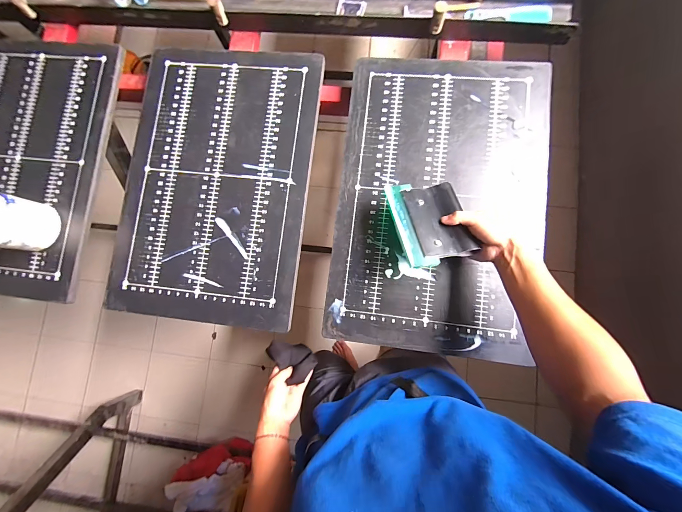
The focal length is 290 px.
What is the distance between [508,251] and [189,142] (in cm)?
67.5

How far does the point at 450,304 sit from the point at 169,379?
1585mm

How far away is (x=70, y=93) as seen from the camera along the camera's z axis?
2.232 feet

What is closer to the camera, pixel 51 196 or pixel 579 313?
pixel 579 313

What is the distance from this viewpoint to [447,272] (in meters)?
0.56

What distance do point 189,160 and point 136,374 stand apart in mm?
1493

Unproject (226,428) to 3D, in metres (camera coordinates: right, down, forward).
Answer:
(-0.607, 0.916, 1.546)

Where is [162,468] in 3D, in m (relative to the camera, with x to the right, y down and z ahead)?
(-0.914, 1.089, 1.489)

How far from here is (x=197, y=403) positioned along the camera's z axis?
151.5 centimetres

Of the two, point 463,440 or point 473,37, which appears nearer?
point 463,440

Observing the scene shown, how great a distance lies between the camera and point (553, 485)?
0.24 meters

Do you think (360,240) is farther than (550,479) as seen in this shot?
Yes

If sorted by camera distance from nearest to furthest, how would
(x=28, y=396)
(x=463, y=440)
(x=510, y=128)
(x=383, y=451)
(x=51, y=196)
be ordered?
(x=463, y=440), (x=383, y=451), (x=510, y=128), (x=51, y=196), (x=28, y=396)

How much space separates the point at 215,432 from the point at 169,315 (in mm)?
1271

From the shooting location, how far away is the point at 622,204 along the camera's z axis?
123.8 cm

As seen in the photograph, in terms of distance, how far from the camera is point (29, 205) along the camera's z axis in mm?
599

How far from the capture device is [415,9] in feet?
2.12

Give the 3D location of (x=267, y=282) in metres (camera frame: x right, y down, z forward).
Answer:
(-0.149, 0.055, 0.589)

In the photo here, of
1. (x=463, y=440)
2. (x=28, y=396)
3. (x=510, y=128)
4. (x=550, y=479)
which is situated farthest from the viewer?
(x=28, y=396)

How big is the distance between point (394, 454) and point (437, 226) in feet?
1.14

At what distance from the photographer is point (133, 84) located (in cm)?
73.5

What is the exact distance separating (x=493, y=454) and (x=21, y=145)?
1.09 meters

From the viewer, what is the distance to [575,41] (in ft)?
5.07
